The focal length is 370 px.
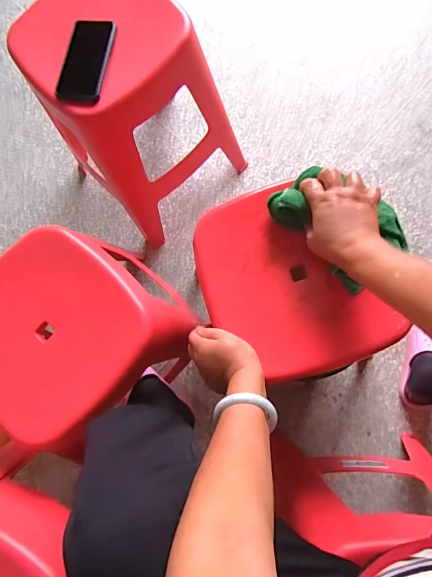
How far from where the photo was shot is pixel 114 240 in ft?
3.490

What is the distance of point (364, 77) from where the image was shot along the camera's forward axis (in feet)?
3.550

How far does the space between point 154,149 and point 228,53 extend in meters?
0.382

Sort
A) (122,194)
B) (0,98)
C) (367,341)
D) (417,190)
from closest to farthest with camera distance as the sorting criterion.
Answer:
1. (367,341)
2. (122,194)
3. (417,190)
4. (0,98)

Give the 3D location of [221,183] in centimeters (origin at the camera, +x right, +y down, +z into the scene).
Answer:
(1.6, -29.9, 107.0)

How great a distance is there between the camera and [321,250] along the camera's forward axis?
0.492 metres

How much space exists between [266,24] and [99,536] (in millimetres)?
1350

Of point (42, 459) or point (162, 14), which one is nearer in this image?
point (162, 14)

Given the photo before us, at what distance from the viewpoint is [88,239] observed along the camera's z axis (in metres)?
0.653

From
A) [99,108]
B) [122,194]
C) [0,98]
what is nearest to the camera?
[99,108]

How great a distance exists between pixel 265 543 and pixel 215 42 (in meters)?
1.292

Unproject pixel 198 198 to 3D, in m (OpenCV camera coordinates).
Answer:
(-0.049, -0.255, 1.067)

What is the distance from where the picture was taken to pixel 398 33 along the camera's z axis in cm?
109.8

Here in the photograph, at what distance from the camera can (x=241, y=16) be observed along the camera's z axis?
3.887ft

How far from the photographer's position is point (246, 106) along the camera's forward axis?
3.607 feet

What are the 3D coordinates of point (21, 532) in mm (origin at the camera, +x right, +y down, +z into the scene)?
(-270, 339, 520)

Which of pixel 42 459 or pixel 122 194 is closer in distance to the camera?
pixel 122 194

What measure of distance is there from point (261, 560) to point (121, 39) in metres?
0.755

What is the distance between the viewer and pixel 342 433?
0.934 m

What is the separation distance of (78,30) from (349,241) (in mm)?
591

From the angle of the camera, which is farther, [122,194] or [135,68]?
[122,194]

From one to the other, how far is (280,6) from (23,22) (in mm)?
864

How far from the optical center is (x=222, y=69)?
3.707ft
